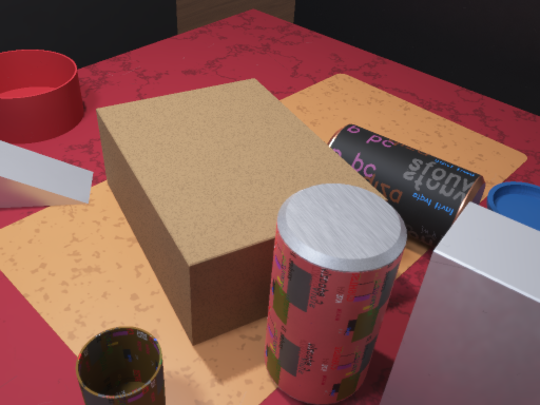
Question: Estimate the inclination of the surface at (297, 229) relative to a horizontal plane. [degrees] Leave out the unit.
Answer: 1

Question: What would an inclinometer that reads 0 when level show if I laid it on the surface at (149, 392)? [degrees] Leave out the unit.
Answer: 90

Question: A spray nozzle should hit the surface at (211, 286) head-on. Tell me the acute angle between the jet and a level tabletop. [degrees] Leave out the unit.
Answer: 0

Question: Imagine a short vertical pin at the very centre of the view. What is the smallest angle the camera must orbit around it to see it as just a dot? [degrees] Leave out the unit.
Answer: 51

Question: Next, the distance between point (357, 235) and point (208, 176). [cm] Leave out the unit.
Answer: 14.0

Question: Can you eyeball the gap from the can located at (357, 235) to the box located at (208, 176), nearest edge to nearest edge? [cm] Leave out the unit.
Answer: 1.2

